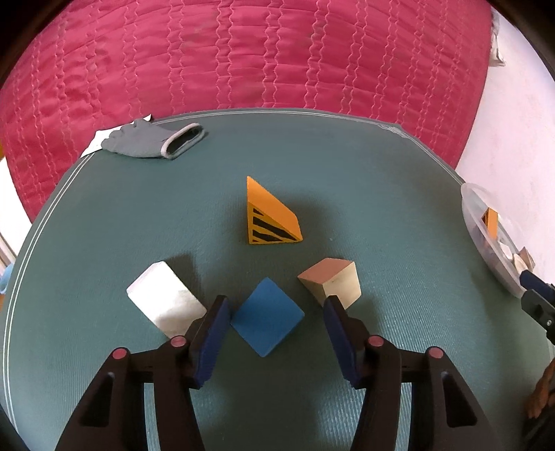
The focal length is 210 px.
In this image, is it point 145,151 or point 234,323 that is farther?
point 145,151

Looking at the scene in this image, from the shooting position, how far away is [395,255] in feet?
0.549

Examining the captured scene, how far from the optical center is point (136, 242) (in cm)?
14.9

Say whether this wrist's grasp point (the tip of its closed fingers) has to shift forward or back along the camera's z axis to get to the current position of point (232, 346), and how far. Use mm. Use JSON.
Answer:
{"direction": "back", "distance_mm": 19}

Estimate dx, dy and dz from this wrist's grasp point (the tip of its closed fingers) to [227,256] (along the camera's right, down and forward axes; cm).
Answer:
(-3.7, -2.6, 2.0)

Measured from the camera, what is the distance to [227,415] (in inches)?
3.32

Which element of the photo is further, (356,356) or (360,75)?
(360,75)

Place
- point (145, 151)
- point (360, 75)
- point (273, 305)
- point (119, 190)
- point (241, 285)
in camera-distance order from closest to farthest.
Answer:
point (273, 305), point (241, 285), point (119, 190), point (145, 151), point (360, 75)

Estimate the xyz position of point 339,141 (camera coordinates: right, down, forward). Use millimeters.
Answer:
(100, -169, 313)

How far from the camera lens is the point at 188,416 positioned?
0.041 meters

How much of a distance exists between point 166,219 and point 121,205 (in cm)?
6.6

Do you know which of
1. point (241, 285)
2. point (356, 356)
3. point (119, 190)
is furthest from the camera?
point (119, 190)

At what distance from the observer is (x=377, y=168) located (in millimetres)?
268

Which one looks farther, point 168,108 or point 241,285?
point 168,108

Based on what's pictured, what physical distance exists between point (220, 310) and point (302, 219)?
10.9 cm

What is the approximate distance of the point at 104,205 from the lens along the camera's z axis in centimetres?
17.5

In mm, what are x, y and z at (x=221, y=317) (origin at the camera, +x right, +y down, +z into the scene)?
(-29, 37, 101)

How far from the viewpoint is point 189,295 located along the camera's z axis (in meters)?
0.115

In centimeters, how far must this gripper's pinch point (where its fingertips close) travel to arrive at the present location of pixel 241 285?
2.6

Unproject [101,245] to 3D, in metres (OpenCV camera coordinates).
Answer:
(-0.158, 0.001, 0.143)

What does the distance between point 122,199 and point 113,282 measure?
10.6cm

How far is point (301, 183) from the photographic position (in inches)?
8.57

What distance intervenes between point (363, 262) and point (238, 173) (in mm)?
156

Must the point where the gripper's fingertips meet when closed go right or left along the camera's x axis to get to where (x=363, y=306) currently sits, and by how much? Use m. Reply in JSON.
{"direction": "right", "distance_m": 0.058}

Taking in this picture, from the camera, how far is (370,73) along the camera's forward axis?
1.225 feet

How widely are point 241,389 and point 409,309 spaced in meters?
0.128

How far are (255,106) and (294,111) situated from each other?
86 mm
